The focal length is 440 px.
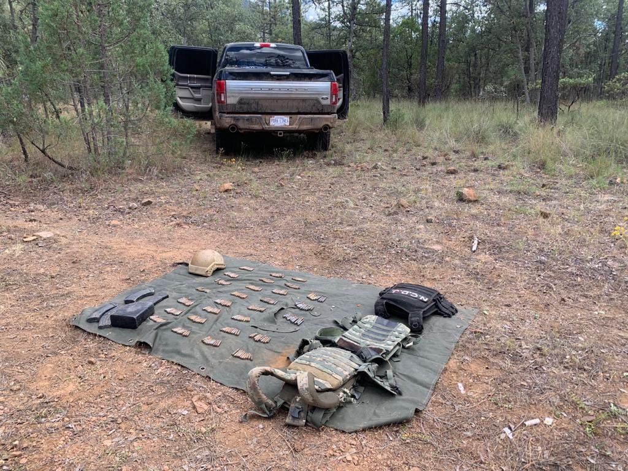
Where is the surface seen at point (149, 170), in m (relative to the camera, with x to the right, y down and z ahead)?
(-2.73, -1.08, 7.36)

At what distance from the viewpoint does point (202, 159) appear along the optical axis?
8484 millimetres

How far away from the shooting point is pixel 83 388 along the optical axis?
2.48 meters

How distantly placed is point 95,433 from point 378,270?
268 centimetres

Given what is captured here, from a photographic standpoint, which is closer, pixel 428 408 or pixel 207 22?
pixel 428 408

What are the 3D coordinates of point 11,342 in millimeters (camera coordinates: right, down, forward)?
(-1990, 705, 2912)

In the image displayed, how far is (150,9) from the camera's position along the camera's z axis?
692 centimetres

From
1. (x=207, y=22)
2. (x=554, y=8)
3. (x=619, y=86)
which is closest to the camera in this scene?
(x=554, y=8)

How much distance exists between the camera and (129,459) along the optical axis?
78.5 inches

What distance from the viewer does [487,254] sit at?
14.2 feet

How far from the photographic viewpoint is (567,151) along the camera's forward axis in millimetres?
7668

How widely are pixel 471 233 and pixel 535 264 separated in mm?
851

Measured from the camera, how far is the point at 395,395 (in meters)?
2.40

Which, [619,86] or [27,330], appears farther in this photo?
[619,86]

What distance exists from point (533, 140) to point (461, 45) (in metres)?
20.9

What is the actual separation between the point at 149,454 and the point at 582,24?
30552mm

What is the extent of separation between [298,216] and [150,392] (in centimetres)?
338

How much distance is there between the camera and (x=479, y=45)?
24.9m

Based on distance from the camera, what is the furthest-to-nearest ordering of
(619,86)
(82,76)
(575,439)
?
(619,86) → (82,76) → (575,439)

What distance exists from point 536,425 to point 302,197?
4.59m

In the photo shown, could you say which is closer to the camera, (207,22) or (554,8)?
(554,8)

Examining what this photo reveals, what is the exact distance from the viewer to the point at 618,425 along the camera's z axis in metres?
2.15

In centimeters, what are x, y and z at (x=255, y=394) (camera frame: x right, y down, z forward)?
(-30, 81, 224)
